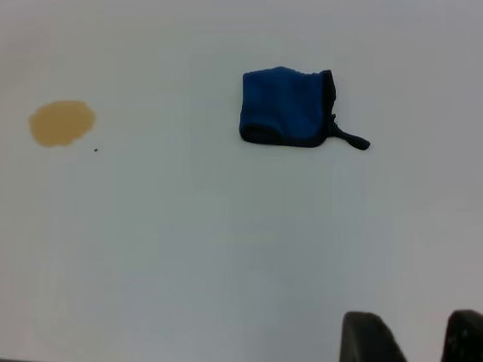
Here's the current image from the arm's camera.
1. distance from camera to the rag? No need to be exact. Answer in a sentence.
The depth of the rag is 24in.
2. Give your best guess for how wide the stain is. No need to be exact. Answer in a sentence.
In reality, the stain is 3in wide.
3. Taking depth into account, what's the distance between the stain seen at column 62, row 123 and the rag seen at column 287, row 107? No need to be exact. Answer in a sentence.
The stain and the rag sit about 11in from each other.
